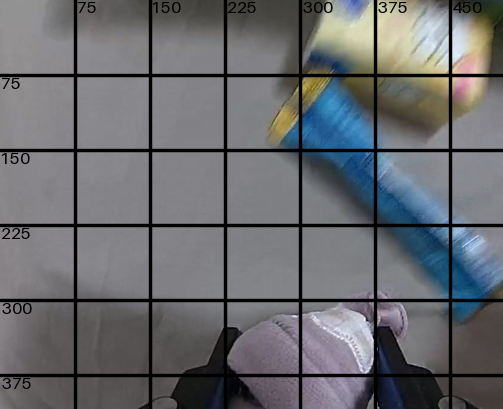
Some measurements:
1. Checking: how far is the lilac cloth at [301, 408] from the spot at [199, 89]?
0.193m
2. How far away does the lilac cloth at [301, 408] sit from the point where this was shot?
0.081m
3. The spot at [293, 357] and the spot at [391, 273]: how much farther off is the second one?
0.126m
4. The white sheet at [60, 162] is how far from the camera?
0.220m
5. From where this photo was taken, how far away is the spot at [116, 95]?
0.223m
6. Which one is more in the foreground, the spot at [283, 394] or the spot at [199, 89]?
the spot at [283, 394]
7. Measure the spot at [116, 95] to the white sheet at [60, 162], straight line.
0.057m
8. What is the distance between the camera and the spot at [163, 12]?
0.227m
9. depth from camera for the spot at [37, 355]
0.211m
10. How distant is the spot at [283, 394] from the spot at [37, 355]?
0.211m
